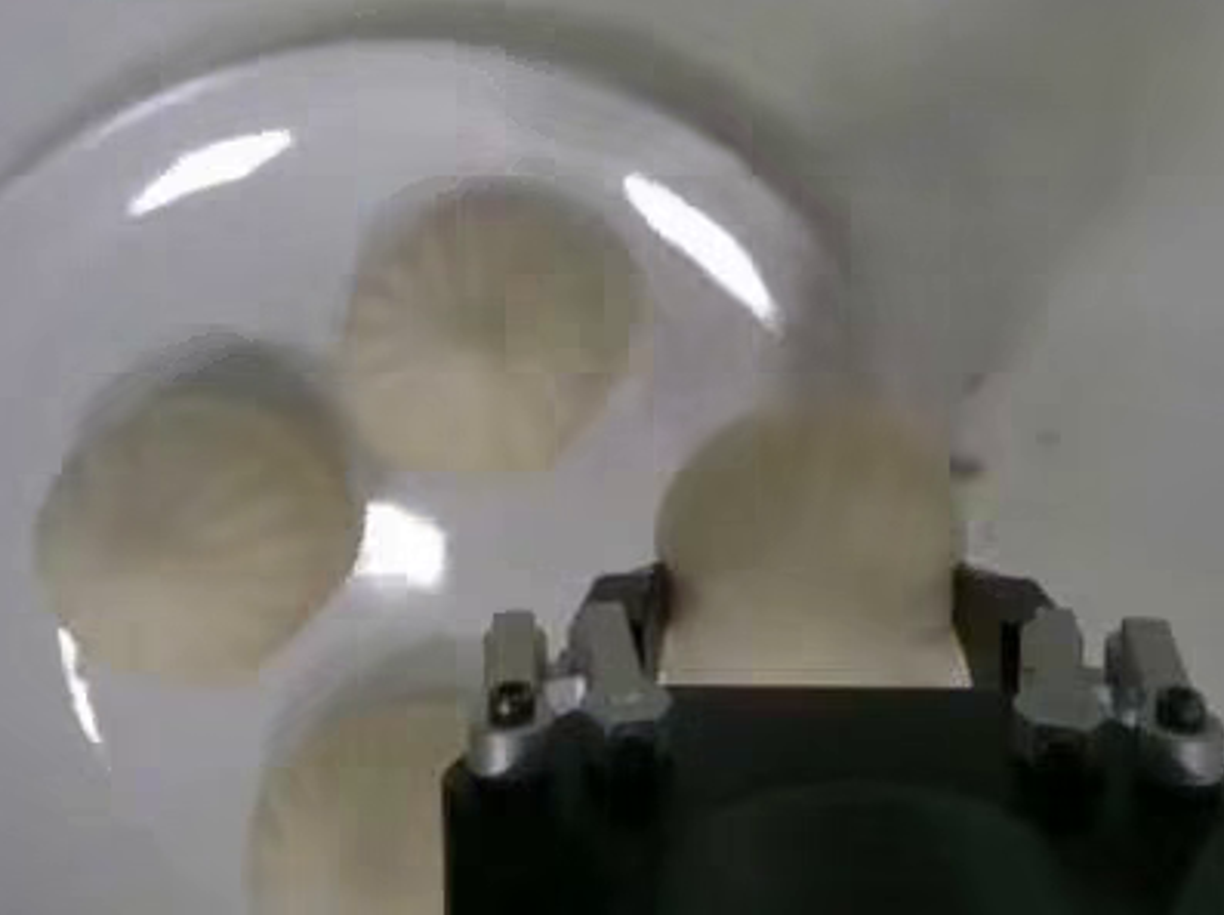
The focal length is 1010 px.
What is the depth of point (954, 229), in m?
0.396
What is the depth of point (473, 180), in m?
0.336
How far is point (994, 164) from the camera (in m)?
0.399
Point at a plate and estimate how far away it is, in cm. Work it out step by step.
Location: (44, 784)
Edges: (16, 182), (451, 685)
Apparent span = sqrt((451 - 16)^2 + (685 - 182)^2) = 665 px
Actual span: about 22.2 cm
Distance = focal length * actual span / apparent span = 1010 * 22.2 / 665 = 33.7 cm
